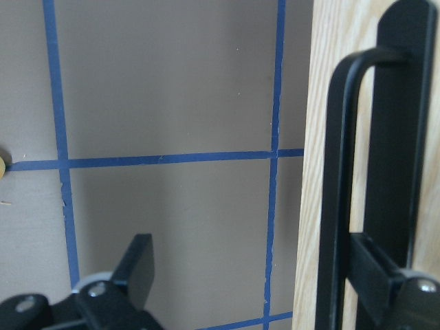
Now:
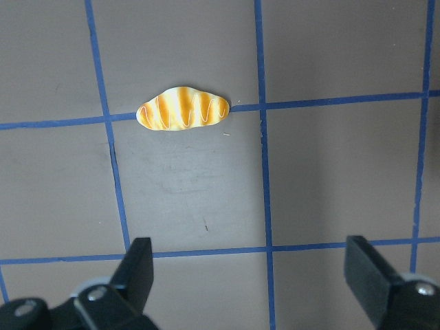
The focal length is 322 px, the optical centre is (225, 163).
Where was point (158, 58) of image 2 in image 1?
out of view
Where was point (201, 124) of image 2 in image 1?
out of view
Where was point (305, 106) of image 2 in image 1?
[127, 165]
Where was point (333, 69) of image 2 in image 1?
[163, 118]
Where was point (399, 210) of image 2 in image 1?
[249, 287]
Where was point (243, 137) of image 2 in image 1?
[34, 207]
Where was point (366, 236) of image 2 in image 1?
[212, 321]
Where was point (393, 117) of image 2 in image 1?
[239, 180]
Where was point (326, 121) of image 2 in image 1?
[156, 184]
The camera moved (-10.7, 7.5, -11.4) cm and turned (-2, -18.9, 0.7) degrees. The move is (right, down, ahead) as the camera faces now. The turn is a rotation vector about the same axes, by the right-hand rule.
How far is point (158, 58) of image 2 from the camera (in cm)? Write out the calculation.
In image 1: out of view, so can't triangulate
Depth by eye ≈ 47.0 cm
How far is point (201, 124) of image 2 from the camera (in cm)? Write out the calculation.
In image 1: out of view, so can't triangulate
Depth by eye ≈ 47.6 cm
